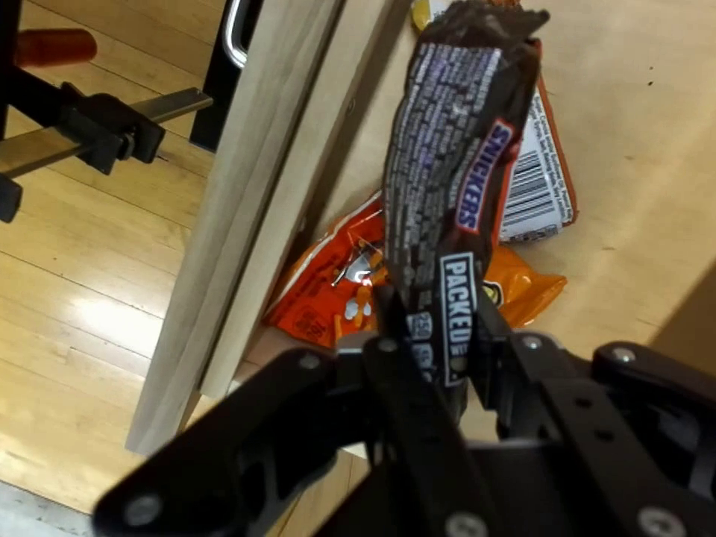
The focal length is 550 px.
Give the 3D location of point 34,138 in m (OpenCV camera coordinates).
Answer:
(-0.145, -0.059, 0.239)

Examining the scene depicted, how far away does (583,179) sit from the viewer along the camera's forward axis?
280mm

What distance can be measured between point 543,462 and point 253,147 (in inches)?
5.28

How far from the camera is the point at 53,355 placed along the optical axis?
4.293 ft

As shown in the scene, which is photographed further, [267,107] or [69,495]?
[69,495]

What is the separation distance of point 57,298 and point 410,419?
1.352 metres

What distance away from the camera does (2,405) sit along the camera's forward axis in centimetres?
139.2

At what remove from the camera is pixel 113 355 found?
128.6 cm

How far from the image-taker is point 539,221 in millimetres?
266

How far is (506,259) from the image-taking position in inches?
10.92

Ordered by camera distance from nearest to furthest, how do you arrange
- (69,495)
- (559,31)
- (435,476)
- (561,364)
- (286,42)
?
1. (435,476)
2. (561,364)
3. (286,42)
4. (559,31)
5. (69,495)

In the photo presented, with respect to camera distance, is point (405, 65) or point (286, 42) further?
point (405, 65)

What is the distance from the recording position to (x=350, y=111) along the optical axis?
26.2 cm

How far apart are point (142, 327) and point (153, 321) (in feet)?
0.120

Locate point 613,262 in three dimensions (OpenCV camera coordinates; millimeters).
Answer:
(134, -3, 296)

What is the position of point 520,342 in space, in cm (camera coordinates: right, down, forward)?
(3.8, 1.7, 13.0)

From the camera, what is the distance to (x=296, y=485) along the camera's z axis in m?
0.114

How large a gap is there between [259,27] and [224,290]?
9.4 centimetres

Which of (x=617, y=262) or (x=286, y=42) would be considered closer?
(x=286, y=42)

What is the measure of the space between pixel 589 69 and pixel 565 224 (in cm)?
7.2

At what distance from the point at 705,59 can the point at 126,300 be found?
3.942 feet

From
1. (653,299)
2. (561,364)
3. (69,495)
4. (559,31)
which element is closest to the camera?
(561,364)

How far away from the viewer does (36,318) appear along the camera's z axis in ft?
4.181
